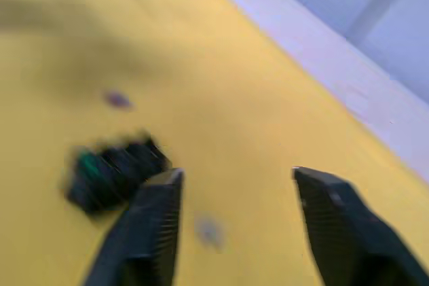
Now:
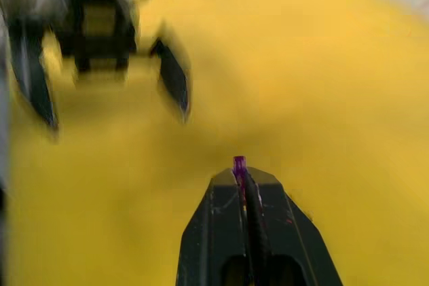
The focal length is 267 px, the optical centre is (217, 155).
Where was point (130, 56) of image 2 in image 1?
out of view
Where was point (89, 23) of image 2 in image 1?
out of view
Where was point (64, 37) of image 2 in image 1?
out of view
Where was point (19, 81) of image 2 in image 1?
out of view
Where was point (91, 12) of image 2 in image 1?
out of view
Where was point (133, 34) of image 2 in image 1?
out of view
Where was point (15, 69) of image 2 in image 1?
out of view
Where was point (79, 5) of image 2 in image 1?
out of view
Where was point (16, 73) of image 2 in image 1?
out of view
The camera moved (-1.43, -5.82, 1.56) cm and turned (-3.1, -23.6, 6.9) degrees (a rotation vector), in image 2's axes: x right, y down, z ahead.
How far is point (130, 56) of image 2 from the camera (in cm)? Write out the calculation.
Match in image 1: out of view, so can't triangulate
Depth ~ 19.5 cm
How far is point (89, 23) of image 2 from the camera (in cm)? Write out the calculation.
Match in image 1: out of view, so can't triangulate
Depth ~ 16.5 cm
